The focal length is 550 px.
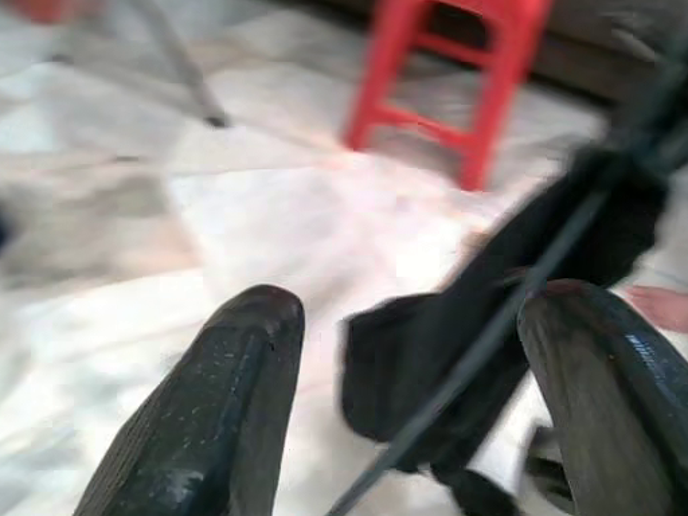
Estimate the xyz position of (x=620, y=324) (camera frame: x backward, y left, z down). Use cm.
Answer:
(-7.4, -3.9, 0.9)

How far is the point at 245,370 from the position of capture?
6.8cm

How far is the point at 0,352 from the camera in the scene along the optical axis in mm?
913

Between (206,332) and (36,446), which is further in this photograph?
(36,446)

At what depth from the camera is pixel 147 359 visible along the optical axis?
3.023 ft

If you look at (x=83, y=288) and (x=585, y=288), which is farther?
(x=83, y=288)

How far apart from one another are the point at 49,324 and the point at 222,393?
100.2cm

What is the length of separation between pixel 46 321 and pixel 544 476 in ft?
2.709

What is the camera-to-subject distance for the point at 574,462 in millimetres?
77

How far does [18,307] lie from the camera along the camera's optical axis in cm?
94.9

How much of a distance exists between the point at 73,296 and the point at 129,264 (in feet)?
0.347

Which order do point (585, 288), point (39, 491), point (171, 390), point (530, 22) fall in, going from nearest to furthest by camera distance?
1. point (171, 390)
2. point (585, 288)
3. point (39, 491)
4. point (530, 22)

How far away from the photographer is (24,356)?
2.992ft

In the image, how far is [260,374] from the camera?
69 mm

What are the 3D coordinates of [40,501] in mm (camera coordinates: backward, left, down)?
(-817, 447, 361)

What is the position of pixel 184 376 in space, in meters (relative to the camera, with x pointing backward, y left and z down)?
(-0.068, 0.020, 0.015)

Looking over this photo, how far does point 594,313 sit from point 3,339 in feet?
3.418

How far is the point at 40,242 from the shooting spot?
1.008 metres

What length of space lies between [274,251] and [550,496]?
0.680 metres

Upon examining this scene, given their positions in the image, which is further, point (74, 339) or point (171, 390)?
point (74, 339)

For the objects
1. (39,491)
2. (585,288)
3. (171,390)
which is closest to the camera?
(171,390)

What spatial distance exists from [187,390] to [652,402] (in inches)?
2.16

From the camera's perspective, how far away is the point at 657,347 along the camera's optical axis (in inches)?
2.69
